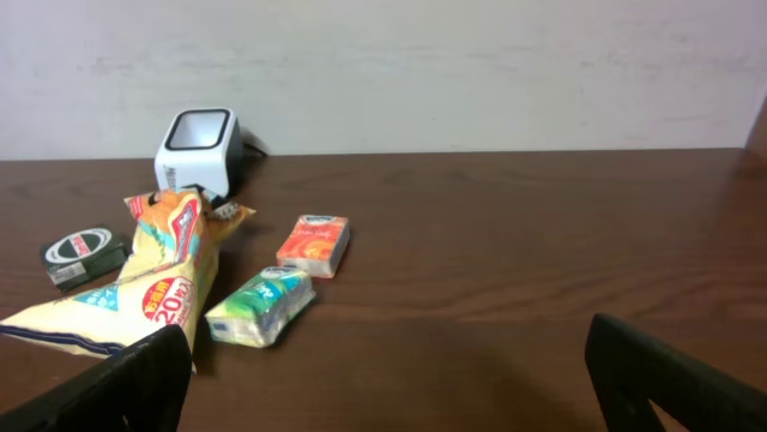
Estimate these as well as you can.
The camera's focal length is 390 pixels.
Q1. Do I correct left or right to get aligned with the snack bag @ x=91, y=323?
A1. Left

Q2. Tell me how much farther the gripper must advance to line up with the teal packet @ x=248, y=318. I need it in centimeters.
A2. Approx. 15.1 centimeters

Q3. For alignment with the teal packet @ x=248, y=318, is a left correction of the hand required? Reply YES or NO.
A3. YES

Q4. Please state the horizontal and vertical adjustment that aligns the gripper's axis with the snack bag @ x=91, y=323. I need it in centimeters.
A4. 19.4 centimeters left / 10.3 centimeters down

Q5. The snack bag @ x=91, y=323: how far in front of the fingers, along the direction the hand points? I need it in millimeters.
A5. Approx. 131 millimeters

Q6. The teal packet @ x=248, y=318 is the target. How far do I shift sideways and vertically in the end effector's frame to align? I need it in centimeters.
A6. 9.6 centimeters left / 11.3 centimeters down

